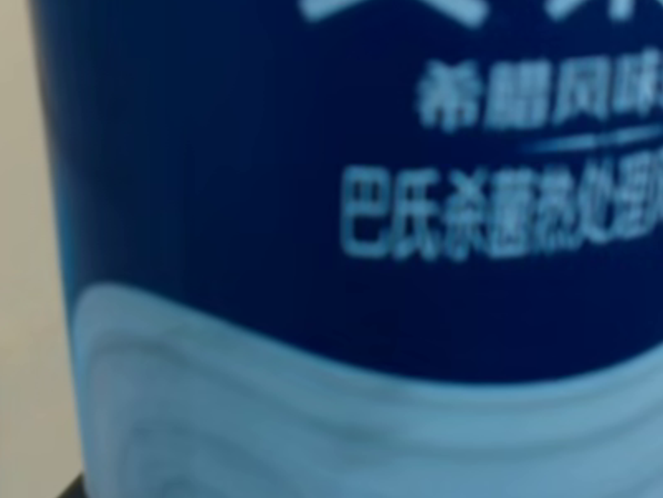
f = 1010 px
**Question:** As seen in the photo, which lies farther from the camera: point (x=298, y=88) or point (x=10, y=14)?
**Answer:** point (x=10, y=14)

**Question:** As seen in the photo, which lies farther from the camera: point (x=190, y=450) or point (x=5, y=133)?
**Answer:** point (x=5, y=133)

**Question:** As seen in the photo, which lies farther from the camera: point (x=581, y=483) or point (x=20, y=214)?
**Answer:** point (x=20, y=214)

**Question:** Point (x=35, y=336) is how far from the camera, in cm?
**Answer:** 38.5 centimetres

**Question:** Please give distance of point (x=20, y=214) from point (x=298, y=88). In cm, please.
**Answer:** 35.9 centimetres

